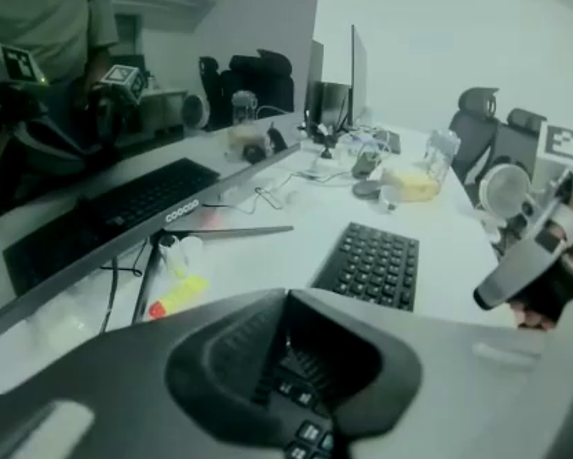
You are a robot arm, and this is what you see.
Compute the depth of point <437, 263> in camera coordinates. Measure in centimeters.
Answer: The camera is 32.5 centimeters from point <437, 263>.
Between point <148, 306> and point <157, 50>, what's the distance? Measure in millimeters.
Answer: Somewhere around 268 millimeters.
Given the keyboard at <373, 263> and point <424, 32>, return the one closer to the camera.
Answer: Should be the keyboard at <373, 263>.
